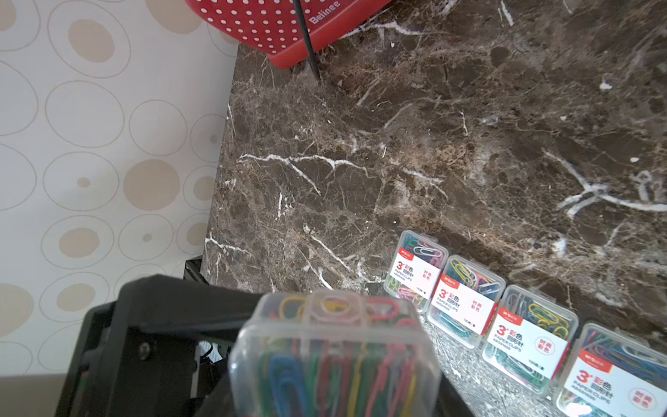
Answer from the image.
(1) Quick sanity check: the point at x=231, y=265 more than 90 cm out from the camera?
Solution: No
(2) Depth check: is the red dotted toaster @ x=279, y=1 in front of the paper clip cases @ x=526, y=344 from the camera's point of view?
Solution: No
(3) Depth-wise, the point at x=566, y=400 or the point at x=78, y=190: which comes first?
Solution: The point at x=566, y=400 is the nearer one.
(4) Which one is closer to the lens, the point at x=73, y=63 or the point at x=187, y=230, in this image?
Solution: The point at x=73, y=63.
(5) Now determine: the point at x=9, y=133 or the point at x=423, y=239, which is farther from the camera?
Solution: The point at x=9, y=133 is farther.
